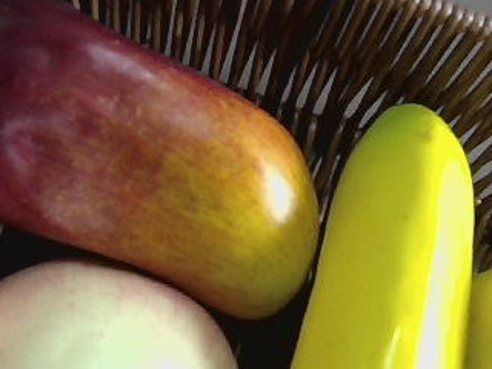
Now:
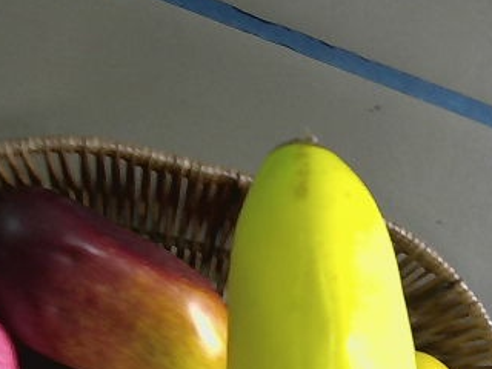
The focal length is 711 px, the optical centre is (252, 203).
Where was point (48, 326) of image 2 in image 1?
[24, 170]
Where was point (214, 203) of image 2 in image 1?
[292, 21]
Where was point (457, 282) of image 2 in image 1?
out of view
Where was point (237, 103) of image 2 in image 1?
out of view
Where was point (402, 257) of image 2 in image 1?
out of view
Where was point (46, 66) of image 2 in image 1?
out of view
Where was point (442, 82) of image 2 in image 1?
out of view
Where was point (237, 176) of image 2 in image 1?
out of view
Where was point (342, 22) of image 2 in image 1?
out of view
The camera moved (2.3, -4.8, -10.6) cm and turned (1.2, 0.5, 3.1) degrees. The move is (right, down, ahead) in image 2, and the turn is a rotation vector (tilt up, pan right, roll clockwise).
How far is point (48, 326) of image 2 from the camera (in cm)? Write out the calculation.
Match in image 1: (24, 170)
Lens distortion: small
Without the rotation = (24, 170) rotated by (-1.2, -0.5, -3.1) degrees = (16, 197)
Disparity in y = 197 − 326 = -129 px
Pixels from centre = 197 − 203 = -6 px
Depth = (focal length × move down − pixels from centre × move ahead) / disparity = (711 × (-4.8) − (-6) × (-10.6)) / (-129) = (-3412.8 − 63.6) / (-129) = -3476.4 / (-129) = 26.9 cm
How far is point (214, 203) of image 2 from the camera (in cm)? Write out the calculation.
Match in image 1: (292, 21)
Lens distortion: small
Without the rotation = (292, 21) rotated by (-1.2, -0.5, -3.1) degrees = (276, 35)
Disparity in y = 35 − 203 = -168 px
Pixels from centre = 35 − 203 = -168 px
Depth = (focal length × move down − pixels from centre × move ahead) / disparity = (711 × (-4.8) − (-168) × (-10.6)) / (-168) = (-3412.8 − 1780.8) / (-168) = -5193.6 / (-168) = 30.9 cm
